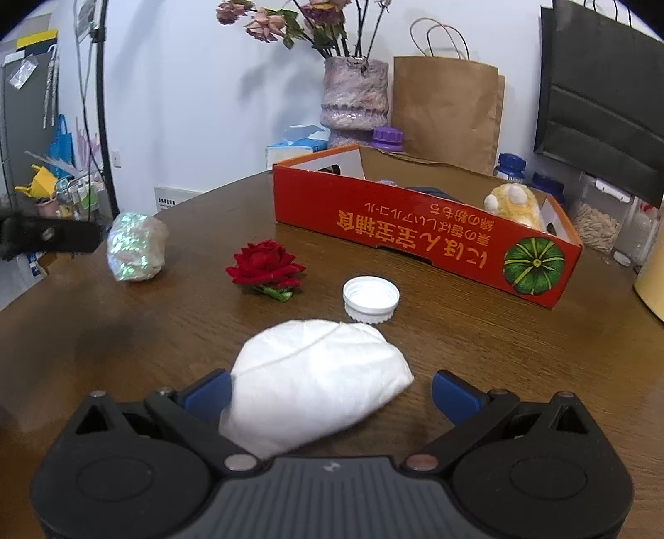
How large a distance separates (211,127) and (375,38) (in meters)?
0.565

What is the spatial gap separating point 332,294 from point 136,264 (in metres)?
0.172

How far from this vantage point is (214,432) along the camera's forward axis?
6.6 cm

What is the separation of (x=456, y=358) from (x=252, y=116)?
0.809 meters

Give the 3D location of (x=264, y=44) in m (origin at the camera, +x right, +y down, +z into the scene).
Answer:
(-0.176, -0.656, 0.577)

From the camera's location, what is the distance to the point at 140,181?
1107mm

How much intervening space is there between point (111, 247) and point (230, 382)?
0.203 m

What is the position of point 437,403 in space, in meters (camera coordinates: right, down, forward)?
(0.045, 0.045, 0.122)

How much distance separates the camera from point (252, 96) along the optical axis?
67.8 centimetres

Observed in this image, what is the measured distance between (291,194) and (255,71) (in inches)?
23.69

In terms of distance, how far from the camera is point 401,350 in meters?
0.199

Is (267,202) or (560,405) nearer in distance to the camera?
(560,405)

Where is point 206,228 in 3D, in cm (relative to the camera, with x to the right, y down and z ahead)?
(-15.4, -8.6, 34.5)

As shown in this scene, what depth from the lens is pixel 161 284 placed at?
0.812 ft

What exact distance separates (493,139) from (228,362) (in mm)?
544

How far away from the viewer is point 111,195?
62.1cm

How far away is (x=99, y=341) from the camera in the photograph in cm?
18.3

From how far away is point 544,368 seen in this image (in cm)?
18.4

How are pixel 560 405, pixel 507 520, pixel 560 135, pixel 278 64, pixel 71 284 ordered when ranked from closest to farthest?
1. pixel 507 520
2. pixel 560 405
3. pixel 71 284
4. pixel 560 135
5. pixel 278 64

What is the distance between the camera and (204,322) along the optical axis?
0.689 feet

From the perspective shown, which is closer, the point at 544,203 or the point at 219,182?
the point at 544,203

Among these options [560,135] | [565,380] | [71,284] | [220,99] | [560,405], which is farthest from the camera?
[220,99]

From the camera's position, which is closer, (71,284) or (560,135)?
(71,284)
